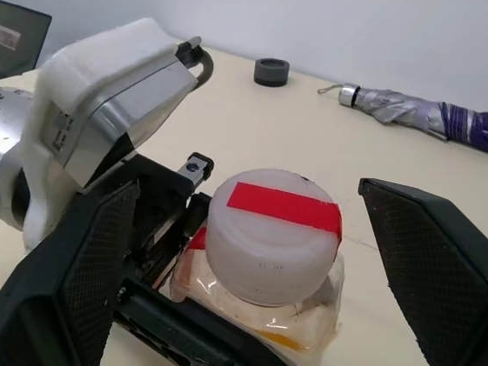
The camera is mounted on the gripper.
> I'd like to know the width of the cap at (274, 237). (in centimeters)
4.0 centimeters, roughly.
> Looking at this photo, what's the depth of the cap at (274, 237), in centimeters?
Close to 9.8 centimeters.
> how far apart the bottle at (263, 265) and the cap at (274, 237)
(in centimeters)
Straight line: 0.8 centimeters.
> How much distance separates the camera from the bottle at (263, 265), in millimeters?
95 millimeters or so.
